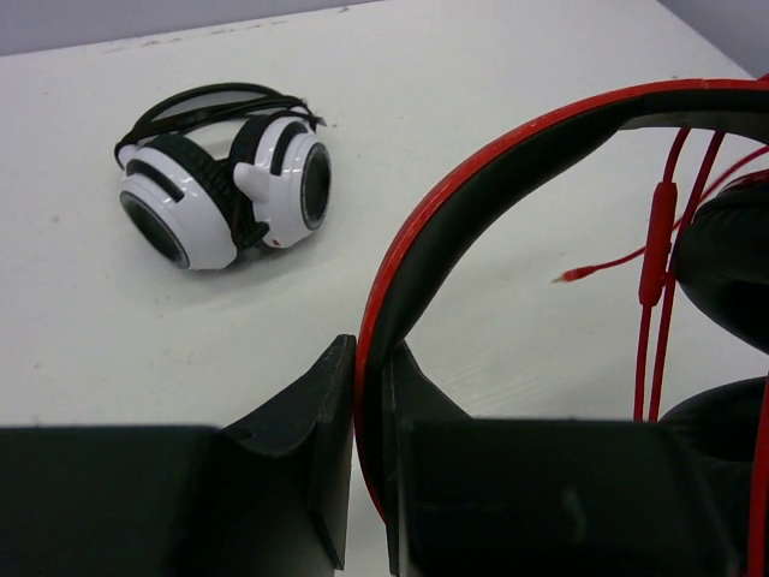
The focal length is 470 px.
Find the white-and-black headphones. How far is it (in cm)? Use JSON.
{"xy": [188, 198], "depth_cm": 29.5}
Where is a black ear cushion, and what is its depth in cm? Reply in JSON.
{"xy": [722, 251], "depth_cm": 13.2}
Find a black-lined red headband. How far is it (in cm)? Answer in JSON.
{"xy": [526, 156], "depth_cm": 11.3}
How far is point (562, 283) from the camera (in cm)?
39.3
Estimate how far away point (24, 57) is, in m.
0.48
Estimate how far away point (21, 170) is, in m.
0.40
